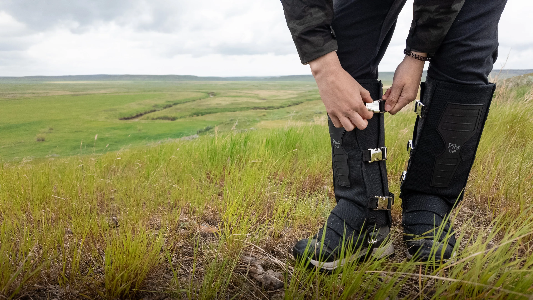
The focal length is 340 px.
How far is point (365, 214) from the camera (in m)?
0.946
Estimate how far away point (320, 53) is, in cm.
84.4
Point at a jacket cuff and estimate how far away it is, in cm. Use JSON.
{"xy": [318, 52], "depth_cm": 84.4}
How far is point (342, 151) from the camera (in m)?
0.970
